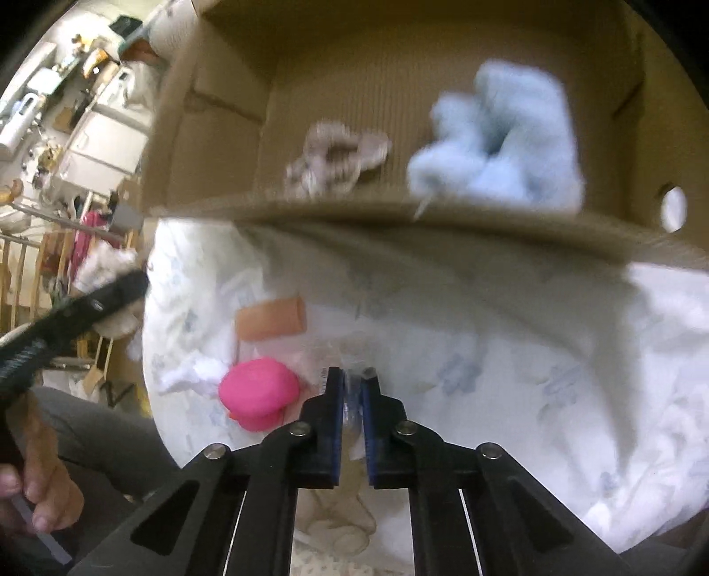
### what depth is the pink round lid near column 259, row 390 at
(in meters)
0.138 meters

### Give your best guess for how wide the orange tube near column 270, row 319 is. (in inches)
1.0 inches

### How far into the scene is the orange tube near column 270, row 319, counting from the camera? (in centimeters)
16.4 centimeters

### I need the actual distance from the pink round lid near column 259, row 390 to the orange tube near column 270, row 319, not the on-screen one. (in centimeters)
4.6 centimeters

